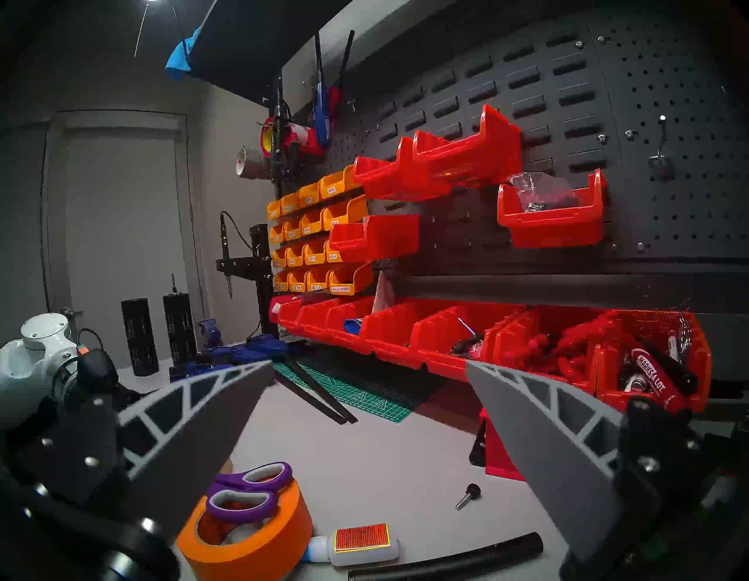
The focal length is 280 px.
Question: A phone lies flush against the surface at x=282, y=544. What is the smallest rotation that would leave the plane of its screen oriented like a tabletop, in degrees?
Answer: around 76°

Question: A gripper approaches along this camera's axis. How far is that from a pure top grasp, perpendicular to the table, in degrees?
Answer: around 83°

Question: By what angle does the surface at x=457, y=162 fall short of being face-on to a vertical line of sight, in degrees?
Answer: around 36°

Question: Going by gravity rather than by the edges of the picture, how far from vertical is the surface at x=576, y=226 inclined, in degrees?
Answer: around 46°

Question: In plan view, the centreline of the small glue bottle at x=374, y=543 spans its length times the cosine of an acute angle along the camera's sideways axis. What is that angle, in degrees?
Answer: around 6°

